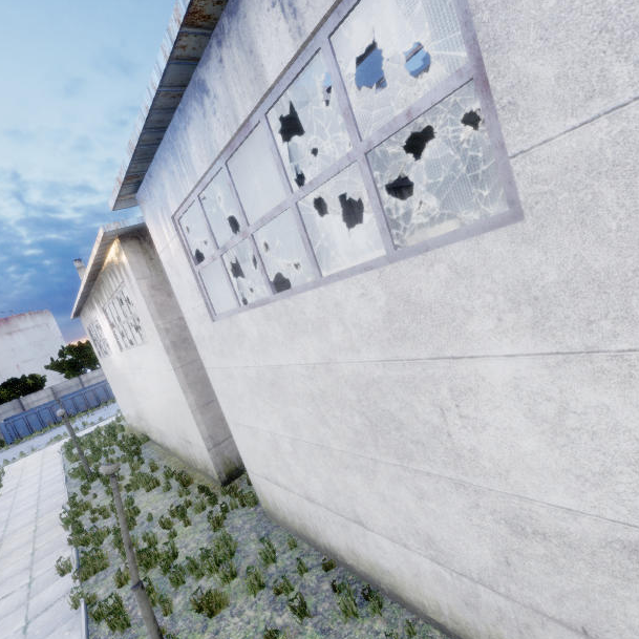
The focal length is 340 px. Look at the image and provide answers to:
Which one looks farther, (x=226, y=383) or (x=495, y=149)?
(x=226, y=383)

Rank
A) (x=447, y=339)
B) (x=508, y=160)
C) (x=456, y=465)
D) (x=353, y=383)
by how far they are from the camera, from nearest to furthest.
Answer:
1. (x=508, y=160)
2. (x=447, y=339)
3. (x=456, y=465)
4. (x=353, y=383)

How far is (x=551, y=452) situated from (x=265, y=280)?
3.77 meters

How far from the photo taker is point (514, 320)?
2.48m

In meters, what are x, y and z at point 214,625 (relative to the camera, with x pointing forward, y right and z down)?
(5.74, -1.81, 5.30)

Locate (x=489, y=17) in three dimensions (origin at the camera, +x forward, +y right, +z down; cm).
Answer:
(203, 102, -181)

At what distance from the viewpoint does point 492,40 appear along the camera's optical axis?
206 centimetres

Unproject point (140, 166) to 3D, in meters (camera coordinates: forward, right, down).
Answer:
(6.11, -3.22, -2.75)

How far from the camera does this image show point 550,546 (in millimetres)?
2869

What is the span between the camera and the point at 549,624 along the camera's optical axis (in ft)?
10.3

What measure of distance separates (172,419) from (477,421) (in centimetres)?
1160

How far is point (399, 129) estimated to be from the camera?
107 inches

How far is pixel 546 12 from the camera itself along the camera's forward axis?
1849 mm

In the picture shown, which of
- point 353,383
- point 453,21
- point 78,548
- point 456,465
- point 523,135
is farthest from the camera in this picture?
point 78,548

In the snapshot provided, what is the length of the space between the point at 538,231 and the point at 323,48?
2.40 m

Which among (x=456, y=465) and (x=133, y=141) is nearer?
(x=456, y=465)

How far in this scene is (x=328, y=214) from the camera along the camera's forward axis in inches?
416

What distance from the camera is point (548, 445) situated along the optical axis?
2600 millimetres

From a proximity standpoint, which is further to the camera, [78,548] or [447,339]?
[78,548]

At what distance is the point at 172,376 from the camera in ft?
33.1

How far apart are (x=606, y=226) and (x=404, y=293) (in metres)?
1.49

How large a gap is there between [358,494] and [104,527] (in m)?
9.12

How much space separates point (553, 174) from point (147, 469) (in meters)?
16.3
